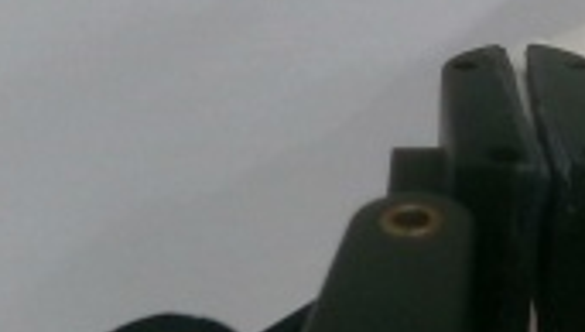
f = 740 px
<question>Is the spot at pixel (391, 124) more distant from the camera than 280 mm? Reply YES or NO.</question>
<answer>NO</answer>
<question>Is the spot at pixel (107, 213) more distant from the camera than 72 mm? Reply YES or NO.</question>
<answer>YES</answer>
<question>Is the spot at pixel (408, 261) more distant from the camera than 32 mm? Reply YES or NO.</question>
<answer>YES</answer>
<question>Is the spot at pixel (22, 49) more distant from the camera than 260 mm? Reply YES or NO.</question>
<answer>NO</answer>
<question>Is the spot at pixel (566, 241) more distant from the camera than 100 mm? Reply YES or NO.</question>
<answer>NO</answer>
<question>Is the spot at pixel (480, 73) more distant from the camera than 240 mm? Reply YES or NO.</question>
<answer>NO</answer>
